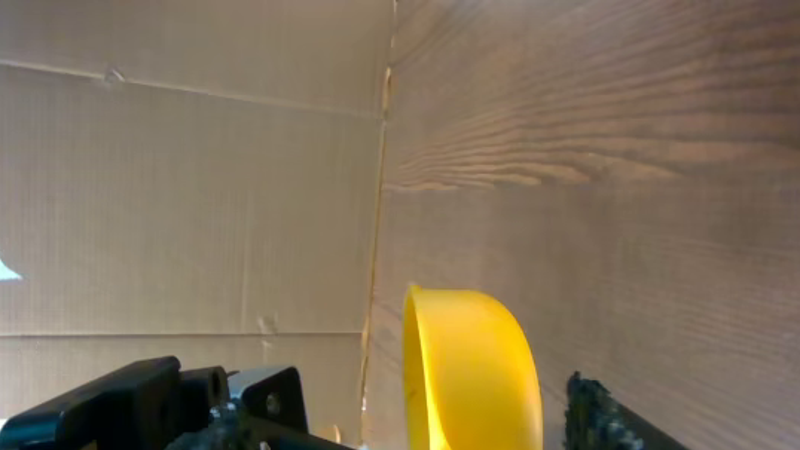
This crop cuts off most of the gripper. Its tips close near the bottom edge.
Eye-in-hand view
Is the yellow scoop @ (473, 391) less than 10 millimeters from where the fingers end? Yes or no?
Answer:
No
